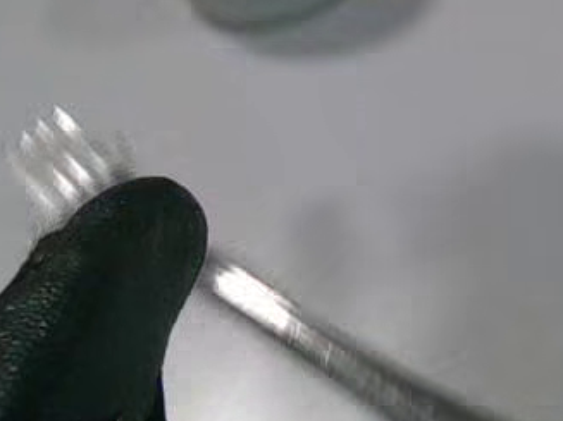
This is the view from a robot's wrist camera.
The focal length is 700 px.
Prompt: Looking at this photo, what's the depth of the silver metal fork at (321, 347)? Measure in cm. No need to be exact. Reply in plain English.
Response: 16 cm.

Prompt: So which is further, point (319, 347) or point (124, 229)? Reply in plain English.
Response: point (319, 347)

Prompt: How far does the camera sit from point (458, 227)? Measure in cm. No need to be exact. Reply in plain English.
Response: Looks like 18 cm.

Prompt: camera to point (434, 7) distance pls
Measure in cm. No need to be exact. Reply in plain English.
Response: Around 24 cm.

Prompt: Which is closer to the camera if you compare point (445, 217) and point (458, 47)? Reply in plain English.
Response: Point (445, 217), it seems.

